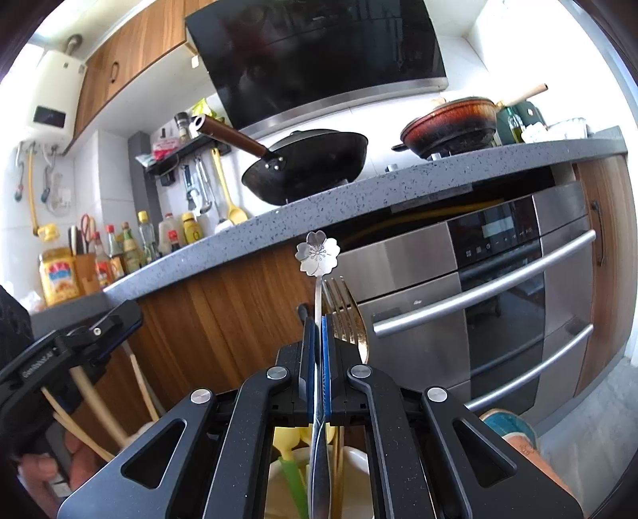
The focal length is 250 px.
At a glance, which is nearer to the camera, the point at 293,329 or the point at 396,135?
the point at 293,329

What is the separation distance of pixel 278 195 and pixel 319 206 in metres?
0.306

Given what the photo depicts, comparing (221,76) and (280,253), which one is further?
(221,76)

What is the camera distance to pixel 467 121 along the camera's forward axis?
448mm

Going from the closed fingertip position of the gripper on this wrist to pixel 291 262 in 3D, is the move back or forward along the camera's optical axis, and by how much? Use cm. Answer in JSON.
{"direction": "forward", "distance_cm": 21.9}

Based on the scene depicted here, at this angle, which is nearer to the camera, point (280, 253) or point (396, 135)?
point (280, 253)

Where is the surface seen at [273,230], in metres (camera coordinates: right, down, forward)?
(-0.060, -0.043, 0.315)

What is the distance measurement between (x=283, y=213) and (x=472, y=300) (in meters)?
0.280

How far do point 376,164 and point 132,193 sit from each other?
1.085m

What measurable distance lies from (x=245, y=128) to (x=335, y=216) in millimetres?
740

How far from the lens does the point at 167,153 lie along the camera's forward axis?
2.644 ft

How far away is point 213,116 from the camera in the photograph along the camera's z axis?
781 mm

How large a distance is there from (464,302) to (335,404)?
0.288 metres

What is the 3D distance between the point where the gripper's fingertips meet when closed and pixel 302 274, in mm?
221

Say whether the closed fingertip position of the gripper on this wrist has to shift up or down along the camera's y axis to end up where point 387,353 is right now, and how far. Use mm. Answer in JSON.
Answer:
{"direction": "down", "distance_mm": 102}

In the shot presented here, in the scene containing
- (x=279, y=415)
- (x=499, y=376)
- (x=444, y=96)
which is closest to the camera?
(x=279, y=415)

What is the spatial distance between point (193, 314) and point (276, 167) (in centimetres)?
34.3

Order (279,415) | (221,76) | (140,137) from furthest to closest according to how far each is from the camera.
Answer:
1. (140,137)
2. (221,76)
3. (279,415)

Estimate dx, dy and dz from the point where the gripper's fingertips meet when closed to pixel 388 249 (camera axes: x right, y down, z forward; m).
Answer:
(0.094, -0.056, 0.203)

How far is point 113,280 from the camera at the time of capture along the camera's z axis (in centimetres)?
61.1

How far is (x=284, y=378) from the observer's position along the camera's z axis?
0.255 ft

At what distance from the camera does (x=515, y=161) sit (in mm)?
264

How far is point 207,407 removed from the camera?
2.37 inches

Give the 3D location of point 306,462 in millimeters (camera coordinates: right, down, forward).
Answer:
(-8, 119, 112)

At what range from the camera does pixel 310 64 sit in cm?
66.8

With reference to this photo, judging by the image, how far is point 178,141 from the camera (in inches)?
33.46

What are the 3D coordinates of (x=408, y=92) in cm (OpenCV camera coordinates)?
(35.4, -68.5, 75.9)
